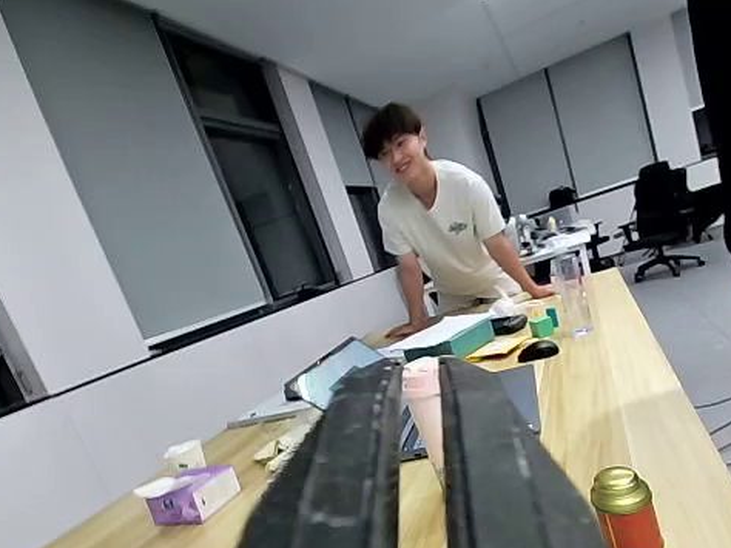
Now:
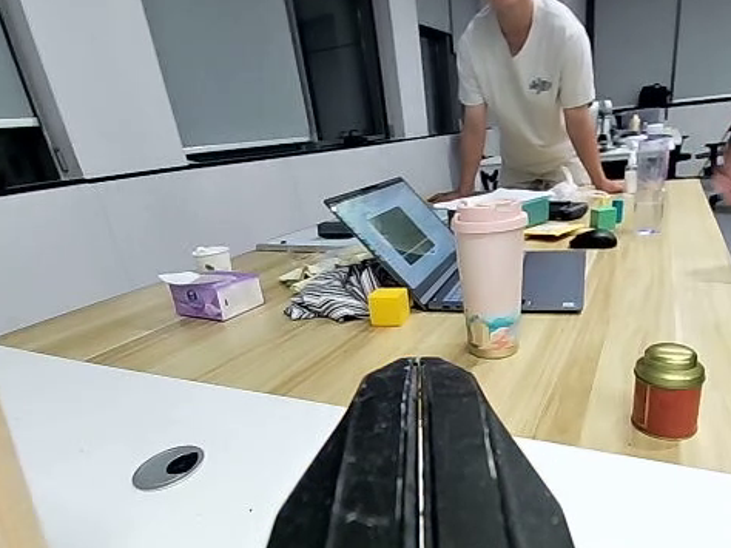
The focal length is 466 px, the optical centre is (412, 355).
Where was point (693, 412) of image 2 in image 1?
[654, 529]
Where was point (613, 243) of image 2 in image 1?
[555, 350]
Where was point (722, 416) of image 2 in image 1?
[684, 522]
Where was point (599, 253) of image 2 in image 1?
[545, 364]
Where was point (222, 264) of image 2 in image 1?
[195, 459]
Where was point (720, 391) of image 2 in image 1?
[676, 492]
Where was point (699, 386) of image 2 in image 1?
[650, 504]
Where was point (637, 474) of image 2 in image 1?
out of view
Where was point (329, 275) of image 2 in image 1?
hidden
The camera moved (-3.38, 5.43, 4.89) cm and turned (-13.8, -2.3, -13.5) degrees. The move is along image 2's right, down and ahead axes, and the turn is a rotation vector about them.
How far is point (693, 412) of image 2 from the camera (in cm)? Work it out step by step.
Same point in image 1: (654, 529)
Lens distortion: small
With the camera's turn undone = (654, 529) rotated by (13.8, 2.3, 13.5) degrees = (627, 463)
Parallax in x = 627 - 693 = -66 px
Pixels from centre = 627 - 412 = 215 px
Depth = (focal length × move right - pixels from centre × move ahead) / parallax = (466 × (-3.38) - 215 × 4.89) / (-66) = (-1575.08 - 1051.35) / (-66) = -2626.43 / (-66) = 39.8 cm
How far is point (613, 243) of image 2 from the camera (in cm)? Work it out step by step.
Same point in image 1: (555, 350)
Lens distortion: small
With the camera's turn undone = (555, 350) rotated by (13.8, 2.3, 13.5) degrees = (590, 273)
Parallax in y = 273 - 243 = 30 px
Pixels from centre = 273 - 355 = -82 px
Depth = (focal length × move down - pixels from centre × move ahead) / parallax = (466 × 5.43 - (-82) × 4.89) / 30 = (2530.38 - (-400.98)) / 30 = 2931.36 / 30 = 97.7 cm
